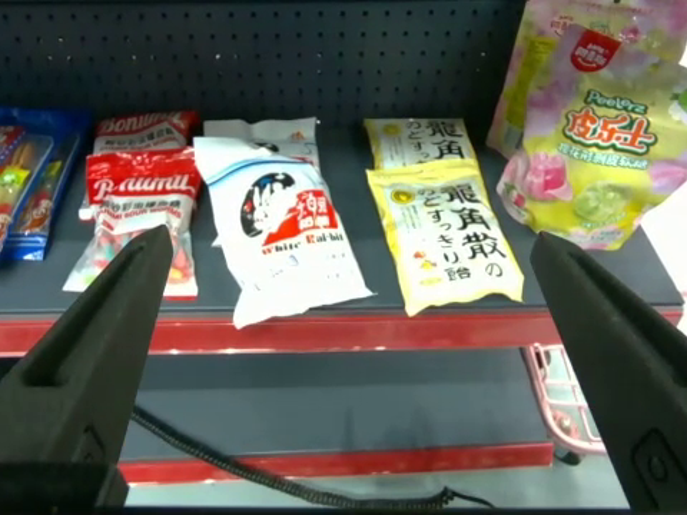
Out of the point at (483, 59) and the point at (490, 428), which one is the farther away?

point at (490, 428)

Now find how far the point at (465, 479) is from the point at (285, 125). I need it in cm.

59.9

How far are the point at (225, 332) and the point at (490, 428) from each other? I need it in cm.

49.7

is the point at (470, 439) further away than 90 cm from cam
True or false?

false

